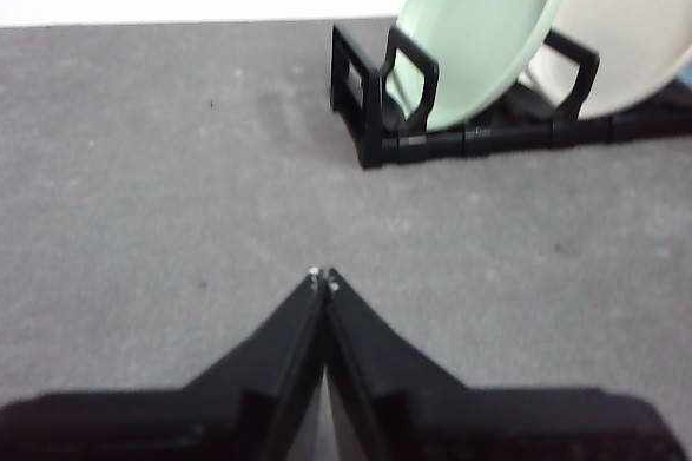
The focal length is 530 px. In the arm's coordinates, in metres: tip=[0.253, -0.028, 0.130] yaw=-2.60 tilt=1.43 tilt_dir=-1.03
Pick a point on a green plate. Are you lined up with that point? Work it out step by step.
Green plate: pixel (481, 6)
Going straight down, the gripper lands: below the picture
Gap right in the picture: about 0.129 m
Gap up in the picture: about 0.353 m
Picture right, in the arm's axes = (cos(yaw), sin(yaw)) = (cos(-2.60), sin(-2.60)) = (-0.857, -0.516)
Picture up, in the arm's axes = (-sin(yaw), cos(yaw)) = (0.516, -0.857)
Move = gap right * picture right + gap up * picture up = 0.129 * (-0.857, -0.516) + 0.353 * (0.516, -0.857) = (0.072, -0.369) m
New position = tip + move = (0.253, -0.028) + (0.072, -0.369) = (0.325, -0.397) m
Length of the move = sqrt(0.072^2 + (-0.369)^2) = 0.376 m
Lined up (within 0.02 m)? 0.376 >= 0.02, so no
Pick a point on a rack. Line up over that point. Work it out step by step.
Rack: pixel (522, 122)
Going straight down, the gripper lands: below the picture
Gap right in the picture: about 0.172 m
Gap up in the picture: about 0.320 m
Picture right, in the arm's axes = (cos(yaw), sin(yaw)) = (cos(-2.60), sin(-2.60)) = (-0.857, -0.516)
Picture up, in the arm's axes = (-sin(yaw), cos(yaw)) = (0.516, -0.857)
Move = gap right * picture right + gap up * picture up = 0.172 * (-0.857, -0.516) + 0.320 * (0.516, -0.857) = (0.018, -0.363) m
New position = tip + move = (0.253, -0.028) + (0.018, -0.363) = (0.271, -0.391) m
Length of the move = sqrt(0.018^2 + (-0.363)^2) = 0.363 m
Lined up to begin with (within 0.02 m)? 0.363 >= 0.02, so no
